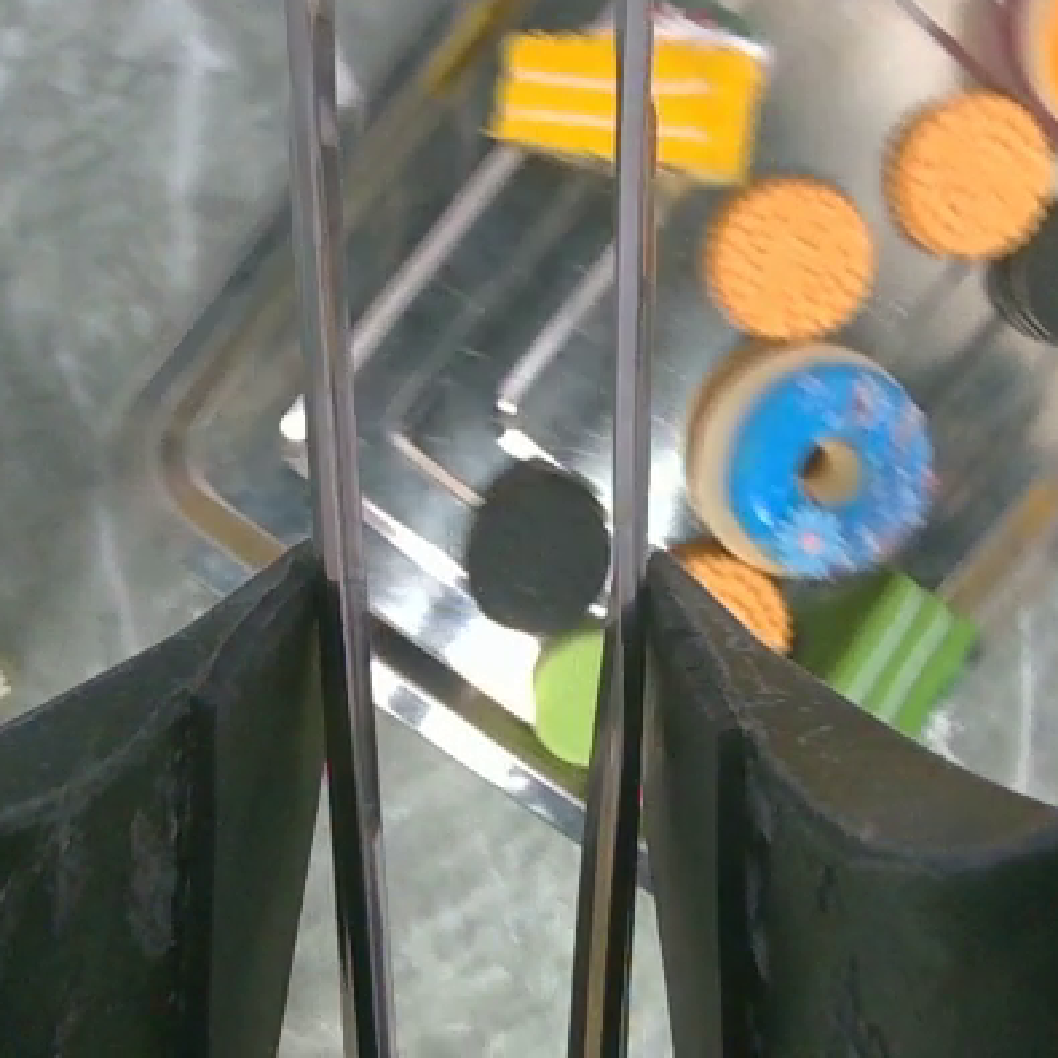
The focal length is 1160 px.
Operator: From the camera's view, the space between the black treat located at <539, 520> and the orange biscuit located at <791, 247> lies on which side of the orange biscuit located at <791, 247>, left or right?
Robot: left
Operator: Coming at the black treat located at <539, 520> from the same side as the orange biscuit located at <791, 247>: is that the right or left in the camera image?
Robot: right
